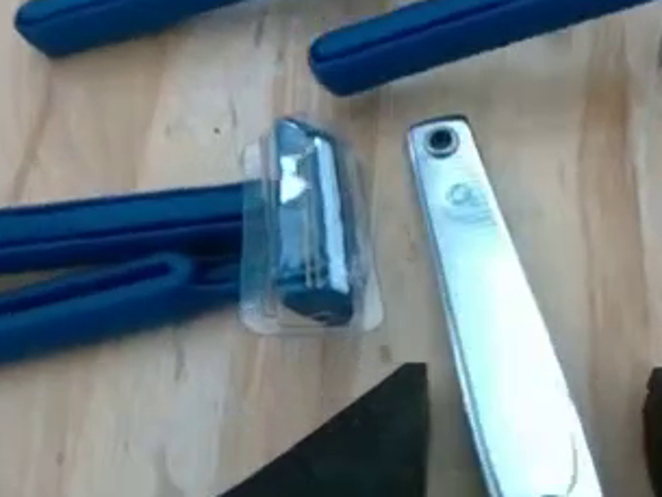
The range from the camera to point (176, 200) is 12.4 cm.
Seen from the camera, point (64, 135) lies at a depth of 14.7 cm.
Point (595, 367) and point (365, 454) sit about 4.6 cm from each other.
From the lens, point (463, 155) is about 11.4 cm away.
